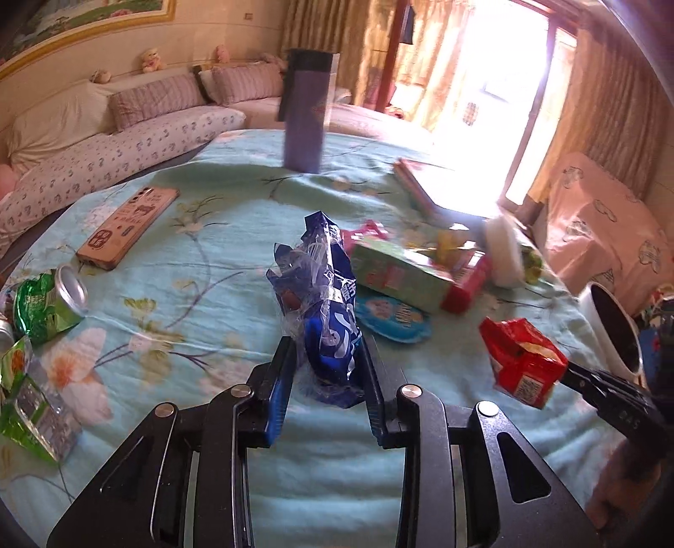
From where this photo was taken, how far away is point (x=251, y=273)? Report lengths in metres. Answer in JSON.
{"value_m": 0.223}
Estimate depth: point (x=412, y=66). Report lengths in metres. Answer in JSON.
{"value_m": 2.520}
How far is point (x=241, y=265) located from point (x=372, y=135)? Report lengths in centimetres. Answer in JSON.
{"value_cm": 122.2}
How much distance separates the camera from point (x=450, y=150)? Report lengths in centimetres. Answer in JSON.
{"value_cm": 284.7}
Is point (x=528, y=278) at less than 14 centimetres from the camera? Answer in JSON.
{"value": false}
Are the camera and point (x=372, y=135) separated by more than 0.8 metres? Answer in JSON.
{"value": true}
